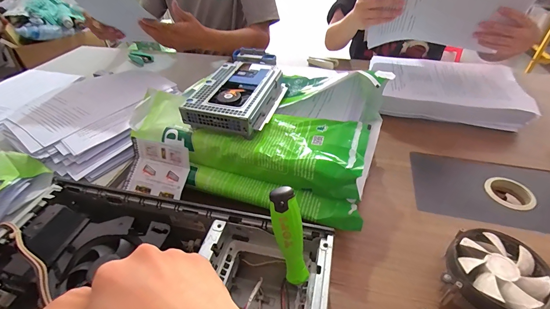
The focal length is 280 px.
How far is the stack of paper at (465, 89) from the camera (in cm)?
65.8
